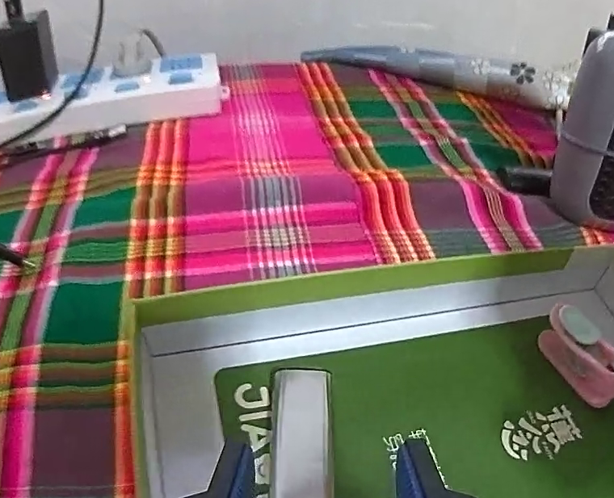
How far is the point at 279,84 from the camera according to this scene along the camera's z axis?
0.417 meters

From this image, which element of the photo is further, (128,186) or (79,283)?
(128,186)

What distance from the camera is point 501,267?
214 millimetres

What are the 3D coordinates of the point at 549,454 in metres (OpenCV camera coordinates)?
(0.099, 0.081, 0.172)

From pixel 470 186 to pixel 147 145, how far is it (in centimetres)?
21.6

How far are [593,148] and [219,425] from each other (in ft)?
0.815

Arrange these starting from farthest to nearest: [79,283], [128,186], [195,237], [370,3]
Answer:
[370,3]
[128,186]
[195,237]
[79,283]

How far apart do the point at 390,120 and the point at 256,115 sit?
103 mm

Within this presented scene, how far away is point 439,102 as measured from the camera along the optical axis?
16.50 inches

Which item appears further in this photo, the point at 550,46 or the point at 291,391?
the point at 550,46

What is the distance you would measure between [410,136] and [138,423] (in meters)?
0.287

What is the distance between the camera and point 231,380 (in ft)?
0.630

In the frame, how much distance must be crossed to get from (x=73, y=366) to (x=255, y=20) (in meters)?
0.474

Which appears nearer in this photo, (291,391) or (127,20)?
(291,391)

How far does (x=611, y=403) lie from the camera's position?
19.2cm

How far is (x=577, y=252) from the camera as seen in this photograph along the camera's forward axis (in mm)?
223

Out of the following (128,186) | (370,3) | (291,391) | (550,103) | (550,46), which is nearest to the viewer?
(291,391)

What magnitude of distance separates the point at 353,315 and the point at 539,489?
0.106 m

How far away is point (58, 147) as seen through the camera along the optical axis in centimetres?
33.0

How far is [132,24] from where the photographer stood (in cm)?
50.8

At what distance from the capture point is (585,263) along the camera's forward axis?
23.0 centimetres

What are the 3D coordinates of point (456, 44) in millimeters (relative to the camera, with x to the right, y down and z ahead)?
(194, -279, 608)

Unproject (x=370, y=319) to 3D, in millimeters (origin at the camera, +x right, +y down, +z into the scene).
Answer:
(27, 30, 213)
